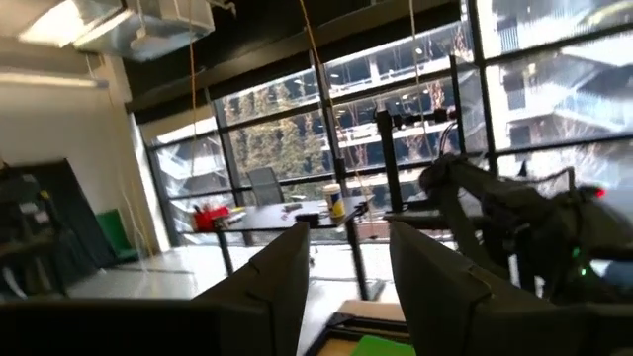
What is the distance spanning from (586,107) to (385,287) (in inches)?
86.52

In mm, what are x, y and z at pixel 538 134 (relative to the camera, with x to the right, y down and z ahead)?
(1891, -400, 2739)

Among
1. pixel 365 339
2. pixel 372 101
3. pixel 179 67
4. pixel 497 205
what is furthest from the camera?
pixel 179 67

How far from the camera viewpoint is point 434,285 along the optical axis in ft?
0.240

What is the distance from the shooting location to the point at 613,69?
2465 millimetres

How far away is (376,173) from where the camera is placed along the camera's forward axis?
3390mm

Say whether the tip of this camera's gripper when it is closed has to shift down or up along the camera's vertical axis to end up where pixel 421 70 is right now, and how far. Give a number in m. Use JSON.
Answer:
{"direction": "up", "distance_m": 1.062}

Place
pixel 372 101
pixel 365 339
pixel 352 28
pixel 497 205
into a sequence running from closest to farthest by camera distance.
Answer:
pixel 497 205 → pixel 365 339 → pixel 352 28 → pixel 372 101

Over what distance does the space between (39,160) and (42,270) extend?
1310 millimetres

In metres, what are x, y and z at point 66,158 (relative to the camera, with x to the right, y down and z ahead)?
(-3.249, -0.290, 4.069)

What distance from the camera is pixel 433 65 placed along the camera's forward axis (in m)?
2.952

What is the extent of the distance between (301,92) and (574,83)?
2493 mm

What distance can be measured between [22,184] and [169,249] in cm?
261.2

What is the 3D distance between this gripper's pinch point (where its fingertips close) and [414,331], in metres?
0.036

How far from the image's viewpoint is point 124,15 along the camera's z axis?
2.902 metres

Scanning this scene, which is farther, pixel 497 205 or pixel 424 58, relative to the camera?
pixel 424 58

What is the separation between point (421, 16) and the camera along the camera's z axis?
2.829 m

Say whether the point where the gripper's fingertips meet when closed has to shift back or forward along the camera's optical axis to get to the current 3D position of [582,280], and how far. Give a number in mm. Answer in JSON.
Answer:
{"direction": "forward", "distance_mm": 297}

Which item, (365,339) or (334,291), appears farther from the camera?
(334,291)

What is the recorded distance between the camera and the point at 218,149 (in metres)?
4.222

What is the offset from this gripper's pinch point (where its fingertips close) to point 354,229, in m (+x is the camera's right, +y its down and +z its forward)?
(0.249, 0.340, 2.262)

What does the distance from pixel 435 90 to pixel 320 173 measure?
1.482 metres

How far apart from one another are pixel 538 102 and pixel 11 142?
5483 mm

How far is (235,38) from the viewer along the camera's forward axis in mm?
3574

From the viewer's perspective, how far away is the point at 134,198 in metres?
4.642

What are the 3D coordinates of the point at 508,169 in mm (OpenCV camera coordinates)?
(1709, -106, 2870)

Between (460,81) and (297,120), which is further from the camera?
(297,120)
